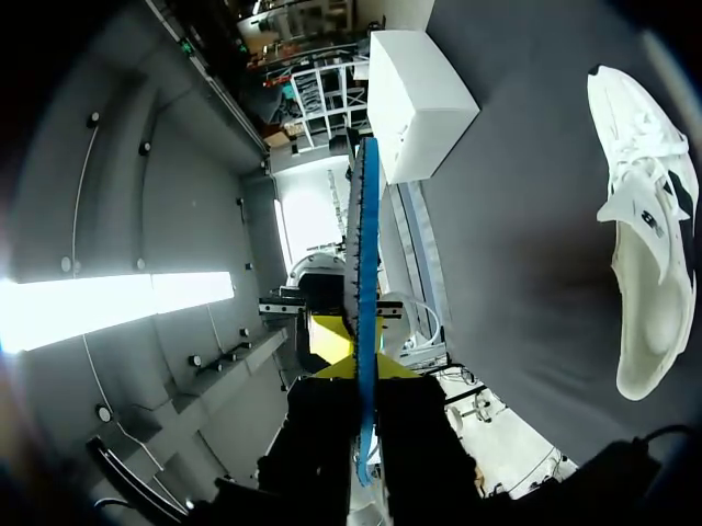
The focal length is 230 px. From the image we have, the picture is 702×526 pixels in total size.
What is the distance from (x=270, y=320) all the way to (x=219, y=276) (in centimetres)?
299.9

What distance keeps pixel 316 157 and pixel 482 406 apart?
532.4 centimetres

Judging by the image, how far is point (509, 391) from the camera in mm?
433

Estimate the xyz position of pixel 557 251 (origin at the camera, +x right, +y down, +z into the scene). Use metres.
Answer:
(0.283, -0.027, 0.256)

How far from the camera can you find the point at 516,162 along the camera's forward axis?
295 millimetres

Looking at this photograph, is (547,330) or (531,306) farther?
(531,306)

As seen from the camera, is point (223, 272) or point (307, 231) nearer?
point (223, 272)

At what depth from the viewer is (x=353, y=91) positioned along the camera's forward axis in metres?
3.330

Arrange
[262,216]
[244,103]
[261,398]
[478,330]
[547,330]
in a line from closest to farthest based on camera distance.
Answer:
[547,330]
[478,330]
[244,103]
[261,398]
[262,216]

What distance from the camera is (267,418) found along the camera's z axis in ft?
11.193

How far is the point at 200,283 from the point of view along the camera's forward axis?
5.729 feet

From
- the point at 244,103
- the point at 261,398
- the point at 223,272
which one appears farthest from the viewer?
the point at 261,398

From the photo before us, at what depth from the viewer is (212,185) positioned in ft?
11.006

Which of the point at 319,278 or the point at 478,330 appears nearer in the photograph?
the point at 319,278

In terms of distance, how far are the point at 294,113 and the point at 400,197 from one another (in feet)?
10.512

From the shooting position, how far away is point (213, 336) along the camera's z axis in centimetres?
279.5

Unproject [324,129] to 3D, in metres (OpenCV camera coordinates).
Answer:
(-0.933, -3.017, 4.249)

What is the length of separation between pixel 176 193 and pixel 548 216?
12.519 feet

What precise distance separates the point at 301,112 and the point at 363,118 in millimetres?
1790

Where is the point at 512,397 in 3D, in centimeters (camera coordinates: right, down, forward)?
(35.5, 31.2, 41.7)

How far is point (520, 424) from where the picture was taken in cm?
137.6

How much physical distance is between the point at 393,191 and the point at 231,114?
3.893 m

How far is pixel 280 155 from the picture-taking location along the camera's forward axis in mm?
4577
